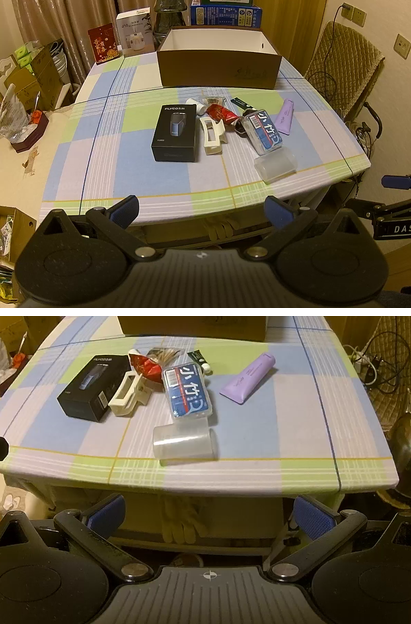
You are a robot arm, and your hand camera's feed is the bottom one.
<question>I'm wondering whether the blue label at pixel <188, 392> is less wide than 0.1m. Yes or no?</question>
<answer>yes</answer>
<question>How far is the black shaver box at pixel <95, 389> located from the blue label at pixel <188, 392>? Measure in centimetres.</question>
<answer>15.4cm</answer>
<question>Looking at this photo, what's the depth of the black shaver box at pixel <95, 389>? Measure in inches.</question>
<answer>14.7in</answer>
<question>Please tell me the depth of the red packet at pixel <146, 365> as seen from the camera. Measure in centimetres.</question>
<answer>39.1cm</answer>
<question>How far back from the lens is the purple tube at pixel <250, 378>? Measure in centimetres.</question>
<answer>39.1cm</answer>
